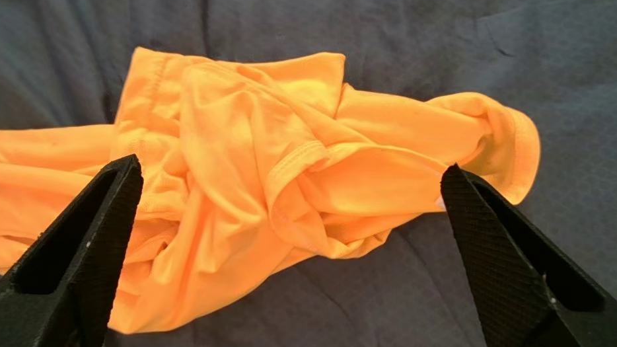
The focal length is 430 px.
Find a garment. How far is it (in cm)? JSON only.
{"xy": [294, 161], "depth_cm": 26.2}
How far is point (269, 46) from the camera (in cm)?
34.7
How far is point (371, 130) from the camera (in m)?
0.30
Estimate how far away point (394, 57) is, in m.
0.33
